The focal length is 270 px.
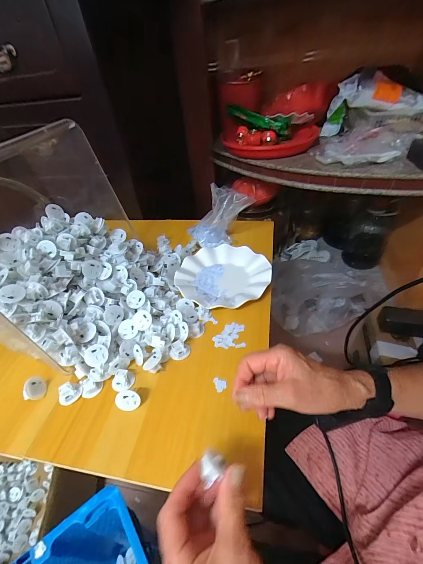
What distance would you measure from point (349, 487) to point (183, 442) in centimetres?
24.7

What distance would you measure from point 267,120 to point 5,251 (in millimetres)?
904

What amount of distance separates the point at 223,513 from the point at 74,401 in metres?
0.263

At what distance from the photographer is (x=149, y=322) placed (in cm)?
44.2

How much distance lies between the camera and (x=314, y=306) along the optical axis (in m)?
1.127

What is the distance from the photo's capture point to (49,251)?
467mm

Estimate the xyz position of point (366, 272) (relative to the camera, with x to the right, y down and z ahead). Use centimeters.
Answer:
(70.4, -4.5, 121.9)

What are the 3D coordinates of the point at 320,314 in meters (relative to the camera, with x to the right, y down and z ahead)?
(0.419, 0.126, 1.030)

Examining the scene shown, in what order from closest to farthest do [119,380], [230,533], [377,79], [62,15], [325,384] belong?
[230,533] < [325,384] < [119,380] < [62,15] < [377,79]

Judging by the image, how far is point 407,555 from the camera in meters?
0.264

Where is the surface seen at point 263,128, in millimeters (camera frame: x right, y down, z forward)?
(187, -552, 965)

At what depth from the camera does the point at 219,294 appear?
0.518 metres

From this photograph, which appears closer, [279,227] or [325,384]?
[325,384]

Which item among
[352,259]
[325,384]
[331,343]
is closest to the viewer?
[325,384]

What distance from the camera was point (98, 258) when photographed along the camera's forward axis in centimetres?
51.1

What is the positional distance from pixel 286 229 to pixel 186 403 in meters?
1.131

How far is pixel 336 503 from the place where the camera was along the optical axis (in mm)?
380

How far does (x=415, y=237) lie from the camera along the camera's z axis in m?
1.049

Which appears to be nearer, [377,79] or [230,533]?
[230,533]

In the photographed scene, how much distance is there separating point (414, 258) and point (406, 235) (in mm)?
98

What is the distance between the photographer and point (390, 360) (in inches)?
26.22

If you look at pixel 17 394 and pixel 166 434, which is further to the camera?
pixel 17 394

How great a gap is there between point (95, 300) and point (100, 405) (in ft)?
0.528
